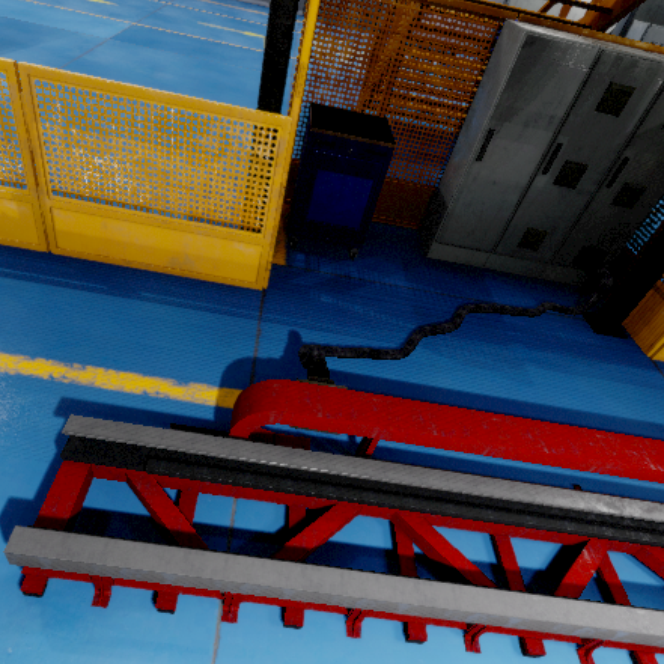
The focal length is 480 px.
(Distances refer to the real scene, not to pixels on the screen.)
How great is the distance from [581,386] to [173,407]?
3644 millimetres

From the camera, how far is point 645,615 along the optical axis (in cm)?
249

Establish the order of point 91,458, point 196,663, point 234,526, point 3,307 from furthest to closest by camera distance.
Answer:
point 3,307, point 234,526, point 91,458, point 196,663

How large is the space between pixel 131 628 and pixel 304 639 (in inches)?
34.0

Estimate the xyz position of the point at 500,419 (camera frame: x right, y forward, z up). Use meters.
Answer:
(1.02, 3.06, -0.56)

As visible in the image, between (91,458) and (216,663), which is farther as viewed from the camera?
(91,458)

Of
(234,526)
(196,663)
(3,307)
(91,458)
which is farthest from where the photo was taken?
(3,307)

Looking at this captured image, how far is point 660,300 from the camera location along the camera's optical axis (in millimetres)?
5405

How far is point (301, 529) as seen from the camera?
2685 mm

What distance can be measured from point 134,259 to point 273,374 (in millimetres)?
1812

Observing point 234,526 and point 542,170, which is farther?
point 542,170

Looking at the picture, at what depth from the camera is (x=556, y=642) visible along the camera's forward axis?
8.66ft

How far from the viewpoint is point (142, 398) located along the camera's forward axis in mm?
3229

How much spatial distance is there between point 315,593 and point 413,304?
341cm

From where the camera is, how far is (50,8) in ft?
38.6

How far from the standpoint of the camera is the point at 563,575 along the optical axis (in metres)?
2.84

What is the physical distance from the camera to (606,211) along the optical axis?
5724 millimetres

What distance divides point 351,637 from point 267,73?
3.92 metres

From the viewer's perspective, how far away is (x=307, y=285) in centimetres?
490

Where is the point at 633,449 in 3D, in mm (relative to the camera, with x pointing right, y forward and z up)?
(1832, 3144, -747)

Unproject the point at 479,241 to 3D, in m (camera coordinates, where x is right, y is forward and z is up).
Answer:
(1.62, 5.86, 0.97)

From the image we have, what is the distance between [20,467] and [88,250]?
2.36 metres

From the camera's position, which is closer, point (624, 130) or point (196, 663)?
point (196, 663)
